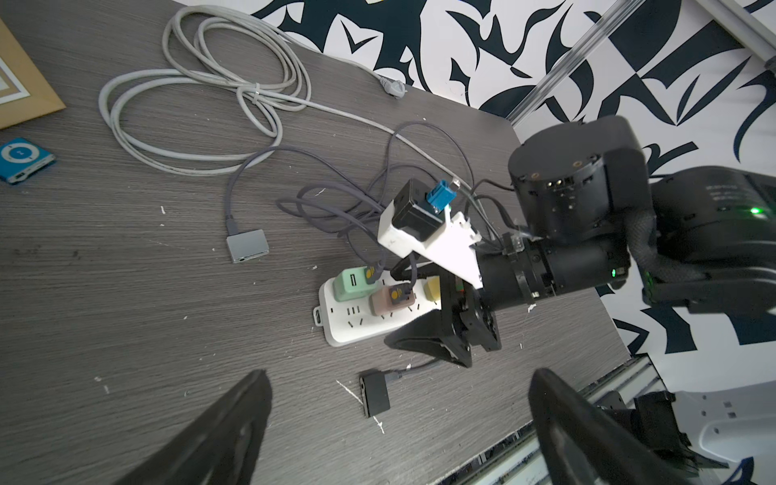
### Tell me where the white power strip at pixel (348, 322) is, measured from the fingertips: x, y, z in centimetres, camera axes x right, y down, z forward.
-5.4, 4.6, 21.8

